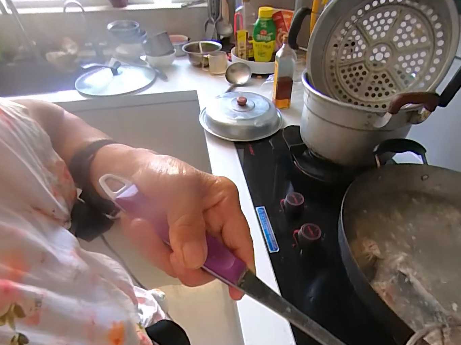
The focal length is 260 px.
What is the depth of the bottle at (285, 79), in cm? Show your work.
Edges: (287, 42), (278, 108)
True size ≈ 23.8 cm
Size in pixels = √((287 - 278)² + (108 - 42)²) = 67 px
Depth = focal length × true size / size in pixels = 260 × 23.8 / 67 = 92.4 cm
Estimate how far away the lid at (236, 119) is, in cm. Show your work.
Edges: (199, 118), (282, 118)
True size ≈ 27.3 cm
Size in pixels = 282 - 199 = 83 px
Depth = focal length × true size / size in pixels = 260 × 27.3 / 83 = 85.5 cm
